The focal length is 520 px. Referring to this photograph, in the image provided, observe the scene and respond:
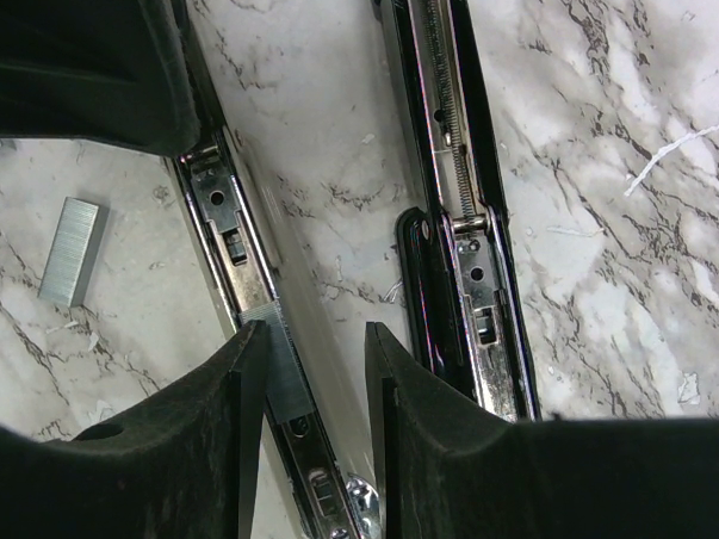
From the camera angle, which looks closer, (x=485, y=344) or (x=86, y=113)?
(x=86, y=113)

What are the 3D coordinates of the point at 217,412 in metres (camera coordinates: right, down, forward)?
(-0.023, 0.023, 0.084)

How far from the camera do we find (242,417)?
0.10 m

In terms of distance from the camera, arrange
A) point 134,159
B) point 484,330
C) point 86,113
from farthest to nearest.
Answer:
point 134,159 > point 484,330 > point 86,113

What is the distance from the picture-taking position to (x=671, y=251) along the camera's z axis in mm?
185

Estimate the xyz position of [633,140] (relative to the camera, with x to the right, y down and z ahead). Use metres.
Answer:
(0.095, -0.045, 0.183)

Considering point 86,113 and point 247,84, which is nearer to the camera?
point 86,113

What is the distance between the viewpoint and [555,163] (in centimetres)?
18.3

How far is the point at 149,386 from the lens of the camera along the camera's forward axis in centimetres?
18.0

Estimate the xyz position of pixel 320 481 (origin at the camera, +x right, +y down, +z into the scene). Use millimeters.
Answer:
(-12, 63, 155)

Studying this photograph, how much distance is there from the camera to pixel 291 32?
178 mm

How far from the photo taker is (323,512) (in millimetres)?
155

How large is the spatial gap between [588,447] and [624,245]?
17.0cm

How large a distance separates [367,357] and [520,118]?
10.5 cm

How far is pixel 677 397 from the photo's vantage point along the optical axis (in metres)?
0.19

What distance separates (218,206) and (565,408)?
13.7cm

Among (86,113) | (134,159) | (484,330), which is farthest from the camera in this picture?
(134,159)

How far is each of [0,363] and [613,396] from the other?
0.716ft

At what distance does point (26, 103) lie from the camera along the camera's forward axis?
105mm

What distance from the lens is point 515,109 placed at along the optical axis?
0.596 ft

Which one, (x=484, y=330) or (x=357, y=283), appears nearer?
(x=484, y=330)

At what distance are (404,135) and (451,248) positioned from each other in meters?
0.05

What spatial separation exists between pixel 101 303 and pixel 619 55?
0.20m
